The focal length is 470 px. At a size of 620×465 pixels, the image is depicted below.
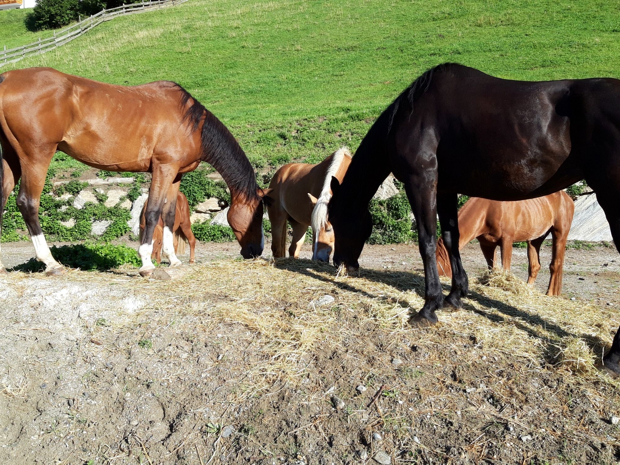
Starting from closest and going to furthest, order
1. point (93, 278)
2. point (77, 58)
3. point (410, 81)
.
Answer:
point (93, 278), point (410, 81), point (77, 58)

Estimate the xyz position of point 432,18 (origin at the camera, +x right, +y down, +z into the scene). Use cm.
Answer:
(829, -1445, 3188)

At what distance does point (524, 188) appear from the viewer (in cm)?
387

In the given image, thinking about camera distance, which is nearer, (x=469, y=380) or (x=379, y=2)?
(x=469, y=380)

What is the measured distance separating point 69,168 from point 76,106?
444 inches

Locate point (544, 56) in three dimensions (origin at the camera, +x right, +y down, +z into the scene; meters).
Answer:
(11.67, -8.76, 23.47)

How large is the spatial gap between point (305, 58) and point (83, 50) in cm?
1697

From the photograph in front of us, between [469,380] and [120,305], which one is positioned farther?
[120,305]

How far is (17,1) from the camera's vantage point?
57062mm

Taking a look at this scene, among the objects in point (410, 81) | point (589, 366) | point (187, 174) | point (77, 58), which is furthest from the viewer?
point (77, 58)

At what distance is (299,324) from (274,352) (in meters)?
0.41

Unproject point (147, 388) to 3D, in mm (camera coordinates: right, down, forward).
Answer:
(-1318, 1265, 3828)

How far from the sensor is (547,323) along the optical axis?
4441 millimetres

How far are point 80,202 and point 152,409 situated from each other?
38.2 feet

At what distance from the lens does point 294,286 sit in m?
5.16

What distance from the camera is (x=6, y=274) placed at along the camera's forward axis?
5.33 metres

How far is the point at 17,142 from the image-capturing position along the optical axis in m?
5.07

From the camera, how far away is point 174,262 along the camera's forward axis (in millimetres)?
6461

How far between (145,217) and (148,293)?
1.15m

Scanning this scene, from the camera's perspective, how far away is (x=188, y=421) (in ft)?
11.5

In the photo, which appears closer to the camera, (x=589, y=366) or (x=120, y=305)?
(x=589, y=366)

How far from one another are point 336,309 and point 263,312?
0.71 m

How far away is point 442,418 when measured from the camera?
3.29 m
